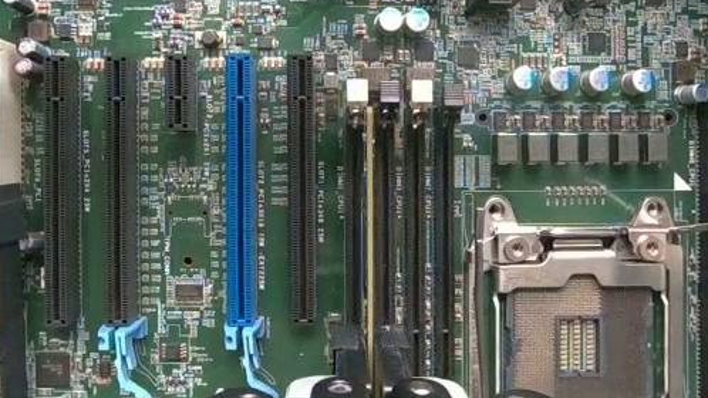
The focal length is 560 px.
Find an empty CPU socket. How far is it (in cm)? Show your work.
Location: (579, 326)
Edges: (493, 314), (682, 315)
Apparent span = sqrt((682 - 493)^2 + (315 - 314)^2) = 189 px
Actual span: about 6.7 cm
Distance from the camera = focal length * actual span / apparent span = 560 * 6.7 / 189 = 19.9 cm
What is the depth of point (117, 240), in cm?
18.9
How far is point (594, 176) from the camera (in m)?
0.196
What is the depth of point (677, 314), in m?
0.194
